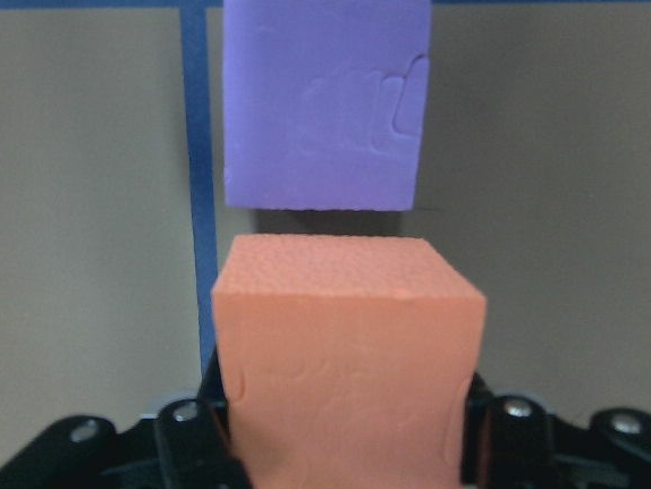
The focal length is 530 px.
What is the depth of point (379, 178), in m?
0.155
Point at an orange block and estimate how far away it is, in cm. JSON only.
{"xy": [347, 367], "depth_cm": 11.7}
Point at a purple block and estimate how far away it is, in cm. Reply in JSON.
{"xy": [326, 100], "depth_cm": 14.9}
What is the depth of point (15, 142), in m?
0.212
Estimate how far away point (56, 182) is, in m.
0.217
